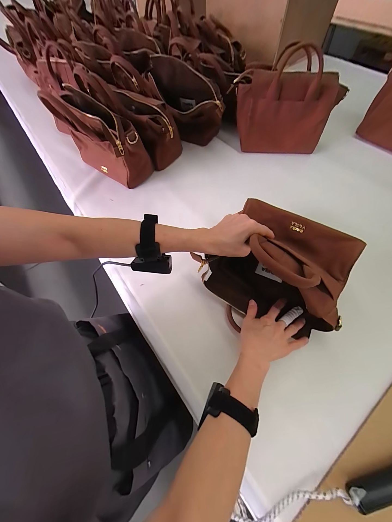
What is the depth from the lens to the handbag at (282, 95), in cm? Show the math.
Edge pixels: (236, 91), (348, 91)
Real size across the line of sight ≈ 35.1 cm
Size in the image = 348 - 236 = 112 px
Focal length ≈ 190 px
Distance = focal length * real size / size in the image = 190 * 35.1 / 112 = 59.5 cm
